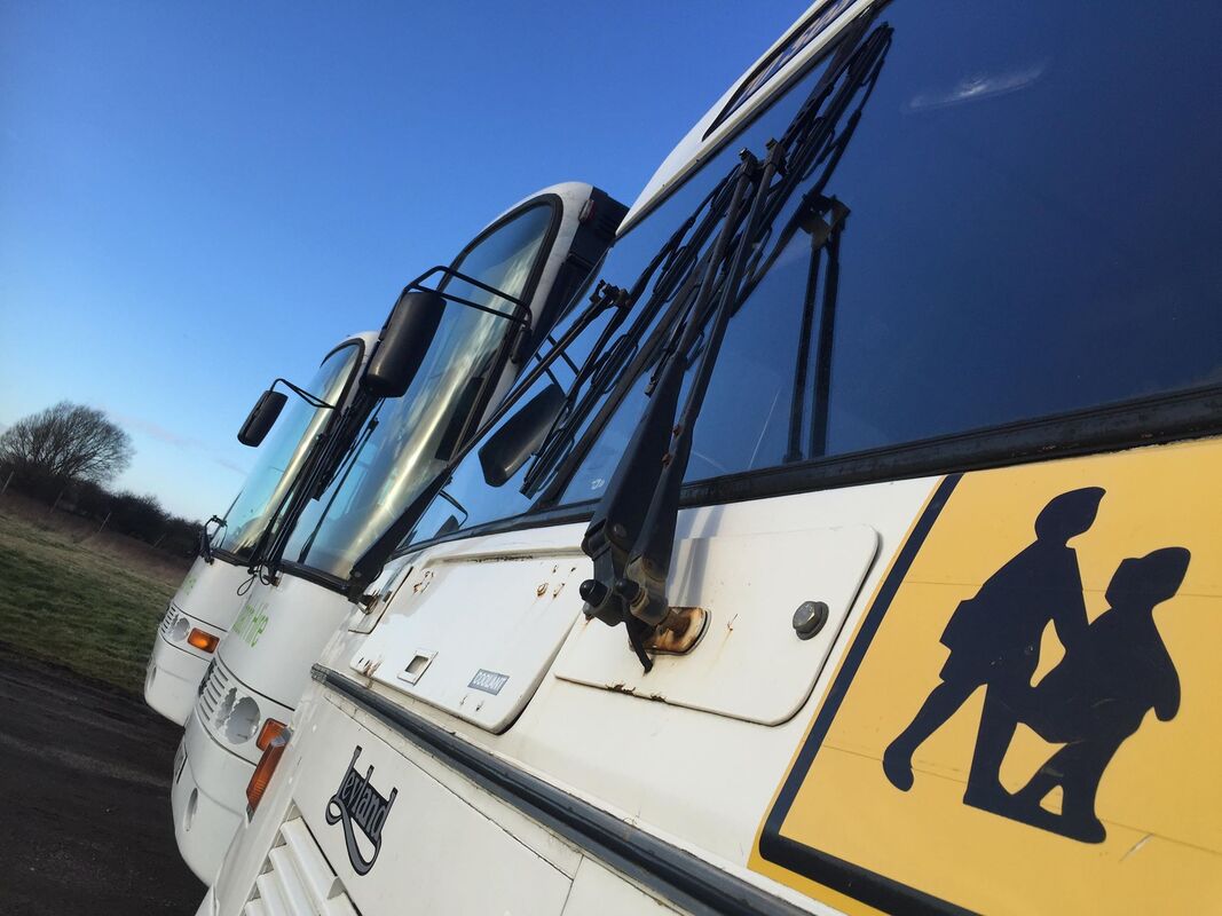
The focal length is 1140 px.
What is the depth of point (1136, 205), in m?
1.974
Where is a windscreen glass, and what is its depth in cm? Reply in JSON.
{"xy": [423, 405], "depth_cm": 457.4}
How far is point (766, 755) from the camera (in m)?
1.793
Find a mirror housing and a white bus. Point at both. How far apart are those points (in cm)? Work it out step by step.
Mirror housing: at (403, 344), depth ≈ 368.1 cm
White bus: at (377, 486), depth ≈ 449.8 cm
Gap across the image ≈ 54.0 cm
Depth gap = 449.8 - 368.1 = 81.7 cm
Straight-line distance = √(gap across the image² + depth gap²) = √(54.0² + 81.7²) = 97.9 cm
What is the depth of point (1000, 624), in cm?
169.1
